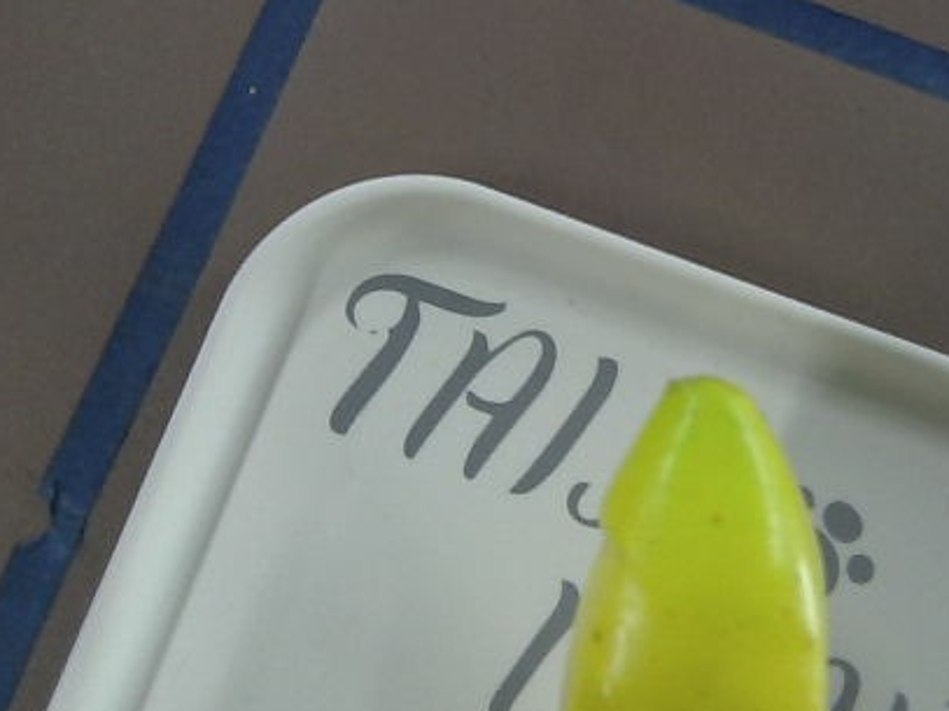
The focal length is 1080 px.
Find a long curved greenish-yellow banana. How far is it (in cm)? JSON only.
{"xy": [693, 702], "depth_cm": 12.4}
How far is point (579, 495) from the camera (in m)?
0.19
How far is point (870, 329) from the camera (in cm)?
19.6
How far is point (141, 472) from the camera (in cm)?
18.8
